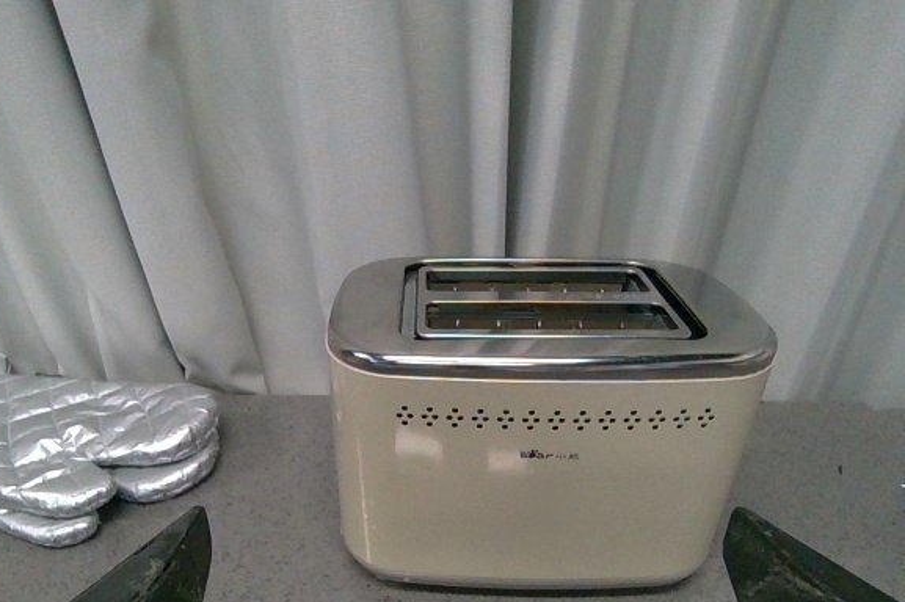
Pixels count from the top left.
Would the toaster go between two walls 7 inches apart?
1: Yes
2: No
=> 2
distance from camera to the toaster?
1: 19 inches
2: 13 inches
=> 2
